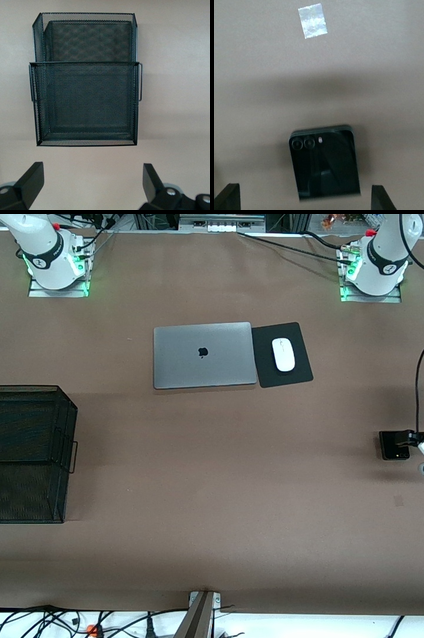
Query: From the tips of the fingers, how far is it to the black flip phone at pixel (325,163), in cm? Answer in JSON.
Result: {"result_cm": 8}
